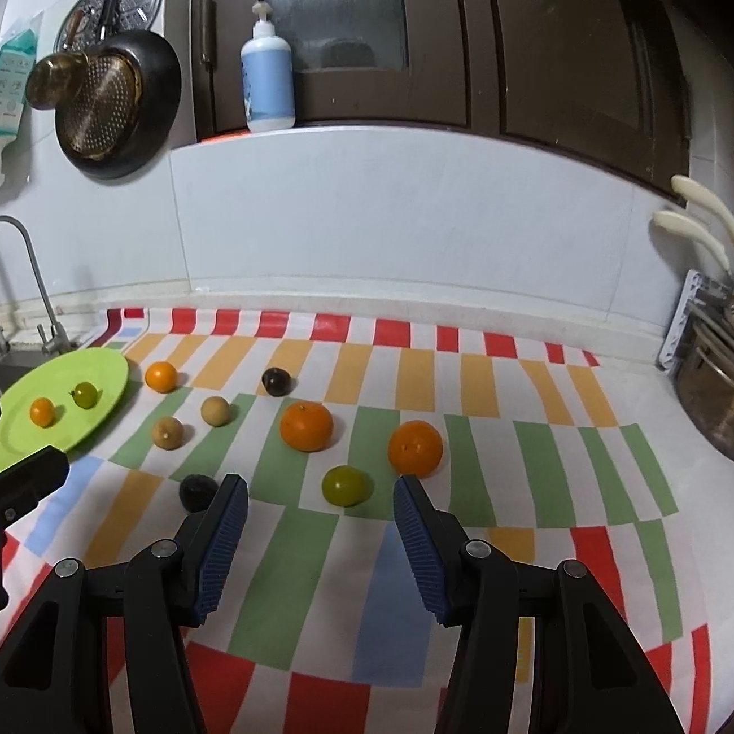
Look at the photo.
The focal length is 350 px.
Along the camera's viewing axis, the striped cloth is 0.157 m out.
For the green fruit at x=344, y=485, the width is 0.033 m.
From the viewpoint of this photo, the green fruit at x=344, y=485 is 0.222 m away.
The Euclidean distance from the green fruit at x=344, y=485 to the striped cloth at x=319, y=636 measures 0.099 m.
